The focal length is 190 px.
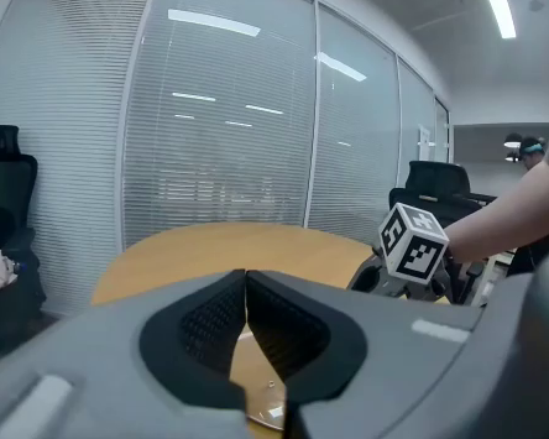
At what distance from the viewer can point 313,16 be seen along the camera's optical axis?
88.2cm

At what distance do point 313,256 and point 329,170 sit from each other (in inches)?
30.90

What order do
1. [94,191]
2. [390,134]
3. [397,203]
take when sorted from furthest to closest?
[390,134], [94,191], [397,203]

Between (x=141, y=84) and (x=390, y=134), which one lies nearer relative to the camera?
(x=141, y=84)

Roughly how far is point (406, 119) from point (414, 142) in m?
0.319

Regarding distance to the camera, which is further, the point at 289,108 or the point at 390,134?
the point at 390,134

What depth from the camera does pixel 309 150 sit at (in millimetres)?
1156

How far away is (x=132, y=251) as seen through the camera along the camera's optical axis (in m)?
0.500

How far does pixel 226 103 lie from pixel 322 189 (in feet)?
2.741

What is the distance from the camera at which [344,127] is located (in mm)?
1240

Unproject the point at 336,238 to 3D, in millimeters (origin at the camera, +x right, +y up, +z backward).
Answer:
(306, -95, -927)

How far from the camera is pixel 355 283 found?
0.331 metres

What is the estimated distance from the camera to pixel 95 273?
2.576ft

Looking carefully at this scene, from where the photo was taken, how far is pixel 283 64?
35.81 inches

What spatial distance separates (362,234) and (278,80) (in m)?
1.416

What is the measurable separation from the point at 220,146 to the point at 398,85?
1954mm

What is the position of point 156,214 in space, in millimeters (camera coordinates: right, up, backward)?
(-608, 5, -856)

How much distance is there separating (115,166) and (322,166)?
1.231m

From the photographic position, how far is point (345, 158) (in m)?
1.314

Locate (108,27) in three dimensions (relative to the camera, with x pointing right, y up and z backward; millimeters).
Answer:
(-844, 963, -398)

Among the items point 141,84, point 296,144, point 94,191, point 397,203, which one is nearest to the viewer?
point 397,203

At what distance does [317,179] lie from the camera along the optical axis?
48.76 inches
